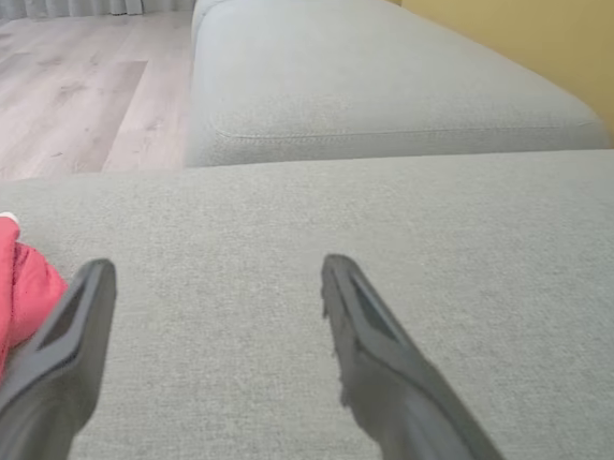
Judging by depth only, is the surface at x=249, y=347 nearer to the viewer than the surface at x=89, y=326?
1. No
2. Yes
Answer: 1
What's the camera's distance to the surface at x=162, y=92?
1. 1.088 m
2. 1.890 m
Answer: 2
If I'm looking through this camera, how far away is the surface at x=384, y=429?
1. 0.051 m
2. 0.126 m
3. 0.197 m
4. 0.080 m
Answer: 4
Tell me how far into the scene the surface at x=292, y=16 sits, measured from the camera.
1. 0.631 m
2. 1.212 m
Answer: 2
